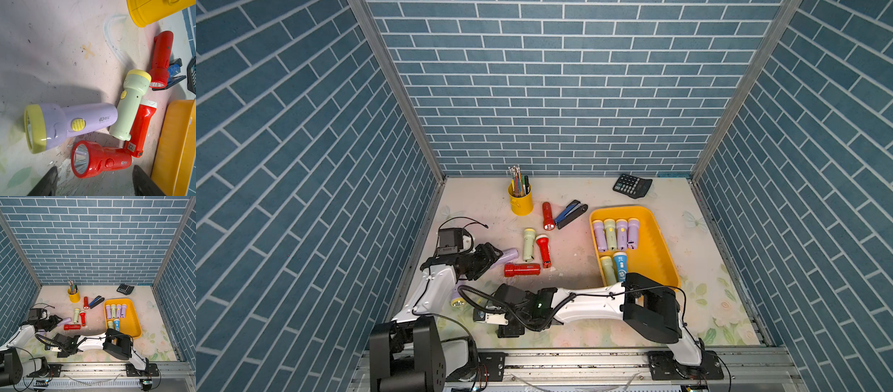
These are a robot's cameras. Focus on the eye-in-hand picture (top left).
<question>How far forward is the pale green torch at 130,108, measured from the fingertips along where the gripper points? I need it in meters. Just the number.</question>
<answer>0.108</answer>
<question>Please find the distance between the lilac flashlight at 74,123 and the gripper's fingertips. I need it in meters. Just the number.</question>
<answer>0.046</answer>
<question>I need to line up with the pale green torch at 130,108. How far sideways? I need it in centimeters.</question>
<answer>right 6.2</answer>
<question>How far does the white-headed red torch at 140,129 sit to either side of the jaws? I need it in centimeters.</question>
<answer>right 9.5</answer>
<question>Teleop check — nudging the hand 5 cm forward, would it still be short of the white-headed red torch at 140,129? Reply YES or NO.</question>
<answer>YES.</answer>
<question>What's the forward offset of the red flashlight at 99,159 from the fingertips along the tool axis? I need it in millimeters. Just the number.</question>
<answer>38</answer>
